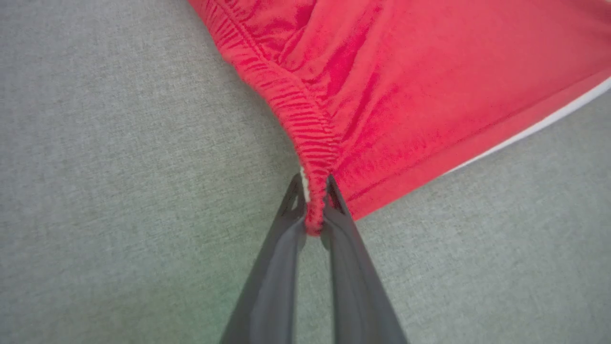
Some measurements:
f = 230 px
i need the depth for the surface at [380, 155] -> 4.9 inches.
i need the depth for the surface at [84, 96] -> 4.9 inches.
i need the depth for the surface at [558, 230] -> 5.5 inches.
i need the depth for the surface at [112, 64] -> 5.1 inches.
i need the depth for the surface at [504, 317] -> 4.9 inches.
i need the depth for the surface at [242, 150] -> 4.9 inches.
